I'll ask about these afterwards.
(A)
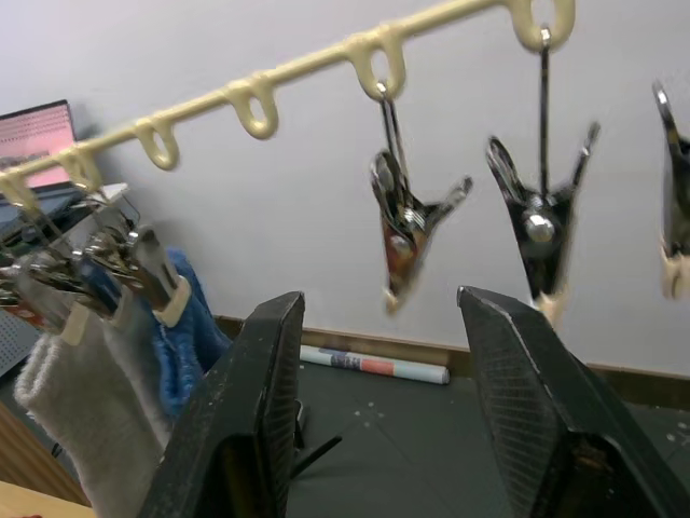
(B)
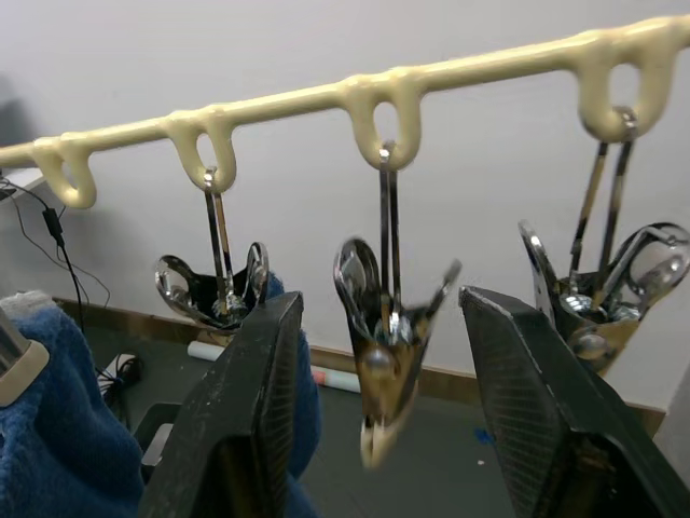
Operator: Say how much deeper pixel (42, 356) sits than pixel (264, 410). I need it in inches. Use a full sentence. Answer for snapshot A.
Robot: From the camera, pixel (42, 356) is more distant than pixel (264, 410) by 5.9 inches.
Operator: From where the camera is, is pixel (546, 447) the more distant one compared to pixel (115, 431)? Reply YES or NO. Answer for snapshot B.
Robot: NO
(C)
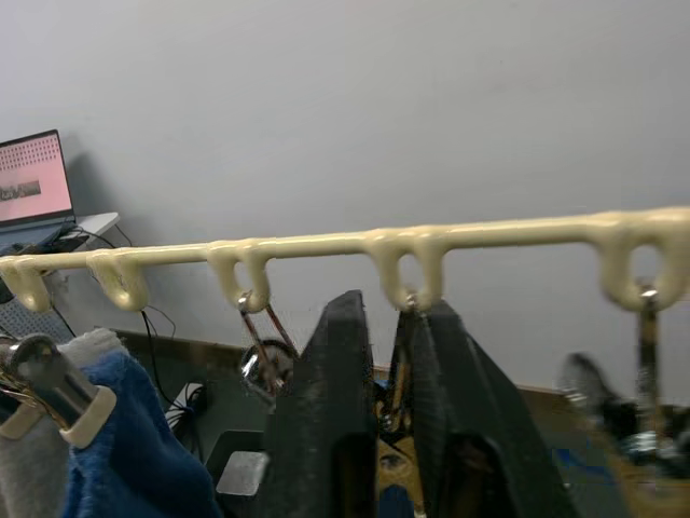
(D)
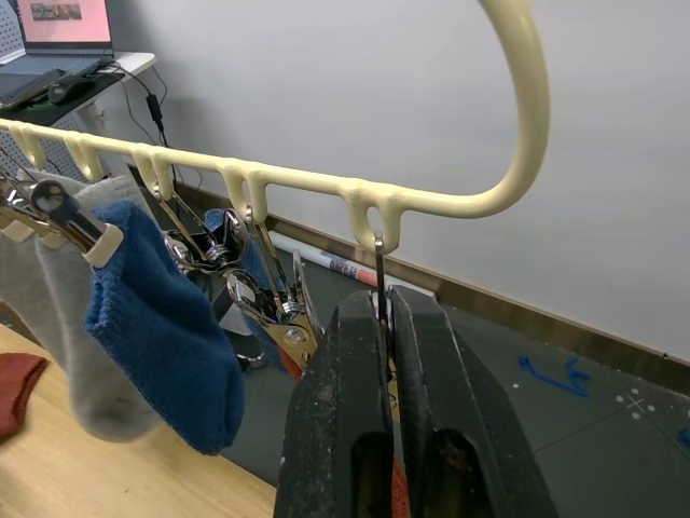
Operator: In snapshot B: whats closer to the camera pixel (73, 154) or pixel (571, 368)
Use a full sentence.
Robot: Of pixel (571, 368) and pixel (73, 154), the one nearer the lens is pixel (571, 368).
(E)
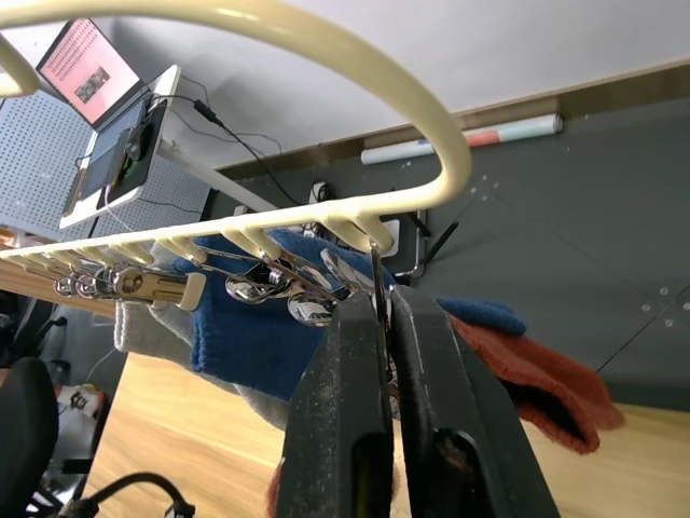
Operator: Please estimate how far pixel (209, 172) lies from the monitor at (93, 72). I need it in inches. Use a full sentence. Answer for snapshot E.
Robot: Between pixel (209, 172) and the monitor at (93, 72), the distance is 16.4 inches.
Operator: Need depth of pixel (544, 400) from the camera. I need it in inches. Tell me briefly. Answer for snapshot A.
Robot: The z-distance from the camera to pixel (544, 400) is 2.5 inches.
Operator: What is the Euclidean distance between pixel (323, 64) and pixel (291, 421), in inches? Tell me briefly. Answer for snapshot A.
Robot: Pixel (323, 64) and pixel (291, 421) sit about 5.5 inches from each other.
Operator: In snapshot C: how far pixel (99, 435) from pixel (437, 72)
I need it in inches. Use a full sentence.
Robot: The real-world distance between pixel (99, 435) and pixel (437, 72) is approximately 27.7 inches.
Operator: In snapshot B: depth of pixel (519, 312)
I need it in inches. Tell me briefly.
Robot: The picture puts pixel (519, 312) at a depth of 3.2 inches.
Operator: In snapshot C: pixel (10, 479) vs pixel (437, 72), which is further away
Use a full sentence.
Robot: Comparing how far pixel (10, 479) and pixel (437, 72) are from the camera, the farther is pixel (437, 72).
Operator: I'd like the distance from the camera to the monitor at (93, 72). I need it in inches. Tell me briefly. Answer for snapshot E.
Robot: The depth of the monitor at (93, 72) is 45.3 inches.
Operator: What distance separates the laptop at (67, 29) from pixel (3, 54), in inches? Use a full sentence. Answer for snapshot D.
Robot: The estimated distance from pixel (3, 54) to the laptop at (67, 29) is 8.7 inches.
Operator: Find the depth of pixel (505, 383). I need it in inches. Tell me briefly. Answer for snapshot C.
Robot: Measured from the camera, pixel (505, 383) is 2.7 inches away.
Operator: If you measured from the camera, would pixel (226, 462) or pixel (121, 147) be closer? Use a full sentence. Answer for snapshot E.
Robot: Between pixel (226, 462) and pixel (121, 147), the one that comes first in depth is pixel (226, 462).
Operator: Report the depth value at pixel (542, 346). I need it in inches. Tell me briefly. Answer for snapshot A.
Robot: The range from the camera to pixel (542, 346) is 2.8 inches.
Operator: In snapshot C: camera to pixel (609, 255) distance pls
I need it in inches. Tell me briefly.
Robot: From the lens, pixel (609, 255) is about 3.1 inches away.
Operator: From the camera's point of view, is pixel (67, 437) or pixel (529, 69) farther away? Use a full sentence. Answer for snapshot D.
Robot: Of pixel (529, 69) and pixel (67, 437), the one with the larger depth is pixel (67, 437).
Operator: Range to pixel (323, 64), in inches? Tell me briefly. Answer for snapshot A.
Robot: The camera's distance to pixel (323, 64) comes out to 6.6 inches.
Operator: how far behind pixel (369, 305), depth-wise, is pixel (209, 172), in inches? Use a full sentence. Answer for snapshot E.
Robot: Pixel (209, 172) is more remote from the camera than pixel (369, 305) by 43.6 inches.
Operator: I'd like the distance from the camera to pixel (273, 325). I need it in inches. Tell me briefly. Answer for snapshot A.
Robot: Pixel (273, 325) appears at a camera distance of 3.1 inches.
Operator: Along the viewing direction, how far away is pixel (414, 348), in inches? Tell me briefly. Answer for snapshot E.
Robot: Looking through the camera, pixel (414, 348) is about 2.9 inches away.
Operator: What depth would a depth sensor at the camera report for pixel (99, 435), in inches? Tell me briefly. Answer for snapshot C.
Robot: Pixel (99, 435) has a depth from the camera of 6.7 inches.
